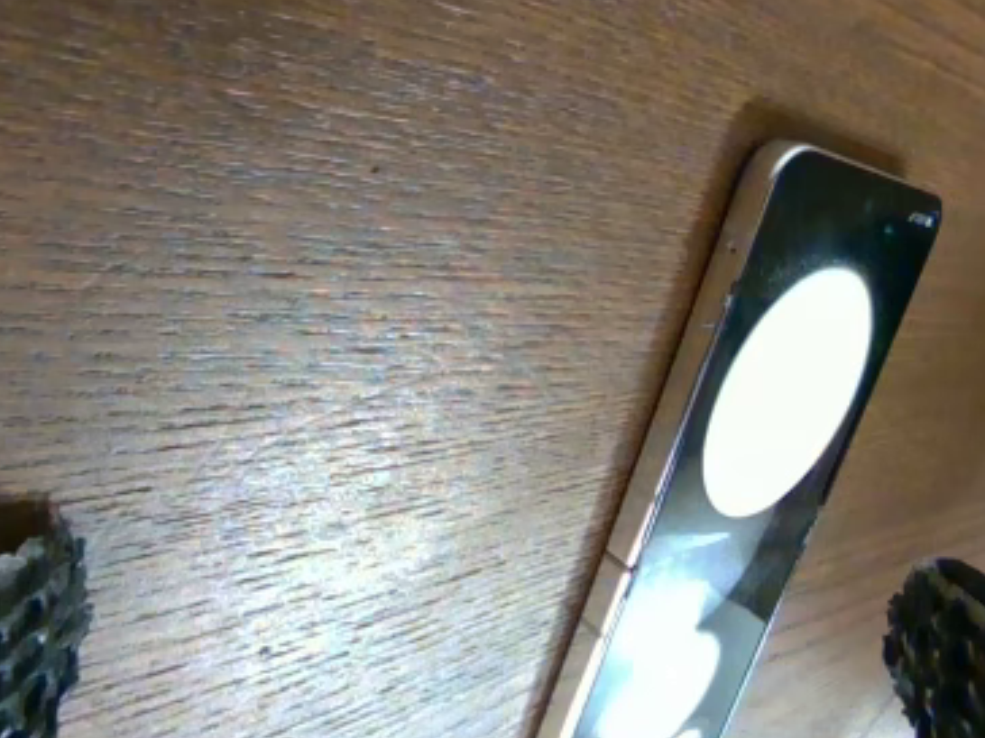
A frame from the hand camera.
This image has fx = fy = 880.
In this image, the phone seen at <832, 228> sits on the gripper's right.
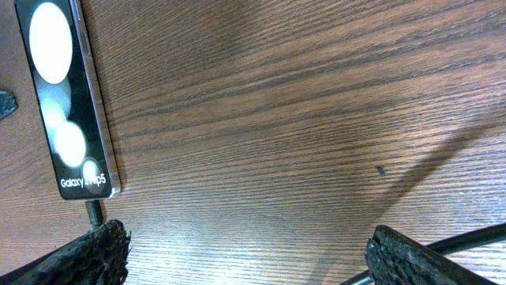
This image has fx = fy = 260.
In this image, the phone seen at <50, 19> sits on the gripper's left.
